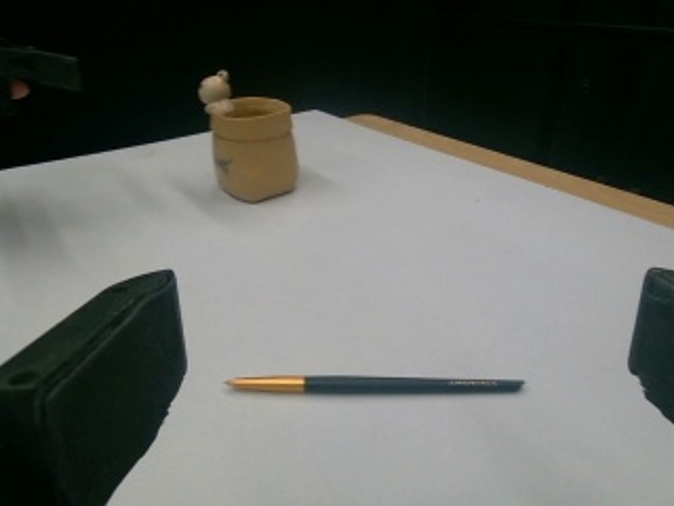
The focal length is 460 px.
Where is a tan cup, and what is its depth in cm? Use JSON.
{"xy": [253, 146], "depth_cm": 39.3}
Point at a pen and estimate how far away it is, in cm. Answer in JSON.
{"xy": [264, 384], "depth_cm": 22.5}
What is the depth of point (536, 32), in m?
1.328
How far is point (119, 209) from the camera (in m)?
0.406
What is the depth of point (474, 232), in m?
0.371
